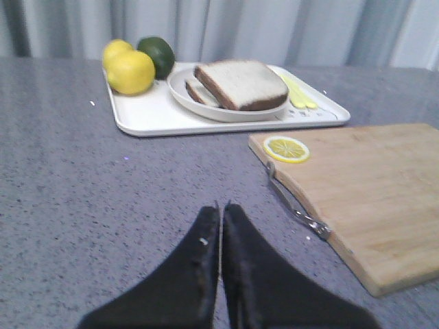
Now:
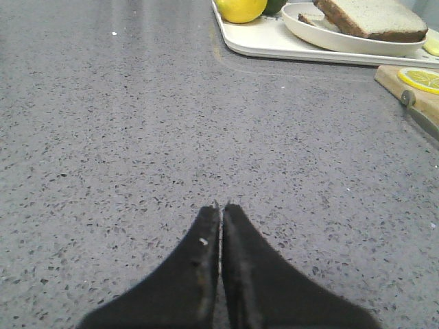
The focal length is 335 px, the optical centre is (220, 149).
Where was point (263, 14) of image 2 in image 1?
[154, 79]
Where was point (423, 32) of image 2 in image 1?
[285, 95]
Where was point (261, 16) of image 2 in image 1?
[153, 83]
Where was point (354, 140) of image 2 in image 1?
hidden
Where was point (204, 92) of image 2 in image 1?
[97, 191]
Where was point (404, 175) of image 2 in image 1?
hidden
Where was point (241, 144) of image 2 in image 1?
[131, 248]
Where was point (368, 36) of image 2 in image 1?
[240, 109]
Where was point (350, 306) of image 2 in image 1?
on the gripper
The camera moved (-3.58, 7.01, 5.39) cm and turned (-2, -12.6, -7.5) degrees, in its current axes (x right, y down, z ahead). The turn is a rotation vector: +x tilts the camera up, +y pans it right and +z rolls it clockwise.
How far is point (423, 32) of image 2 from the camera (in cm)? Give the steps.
In image 1: (285, 95)
Lens distortion: small
Corrected for the turn = (285, 95) rotated by (2, 12.6, 7.5) degrees = (375, 93)
Disparity in y = 93 - 32 = 61 px
Pixels from centre = 93 - 149 = -56 px
Depth = (focal length * move down - pixels from centre * move ahead) / disparity = (335 * 7.01 - (-56) * 5.39) / 61 = (2348.35 - (-301.84)) / 61 = 2650.19 / 61 = 43.4 cm
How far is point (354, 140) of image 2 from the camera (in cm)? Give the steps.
In image 1: hidden, so can't triangulate
Depth: about 26.2 cm
